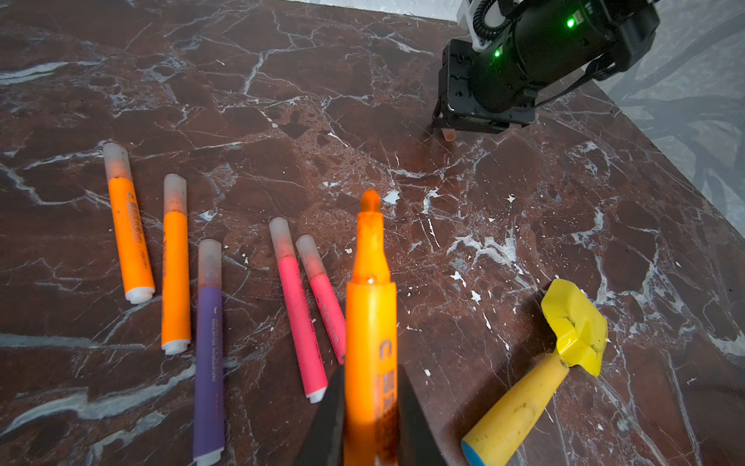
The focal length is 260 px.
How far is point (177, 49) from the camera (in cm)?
30.8
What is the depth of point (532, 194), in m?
0.34
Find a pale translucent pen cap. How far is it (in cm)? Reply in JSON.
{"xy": [115, 152], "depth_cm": 21.5}
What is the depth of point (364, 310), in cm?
6.9
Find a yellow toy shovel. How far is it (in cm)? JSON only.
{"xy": [495, 437], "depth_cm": 17.4}
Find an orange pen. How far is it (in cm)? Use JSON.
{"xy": [371, 377], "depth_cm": 6.7}
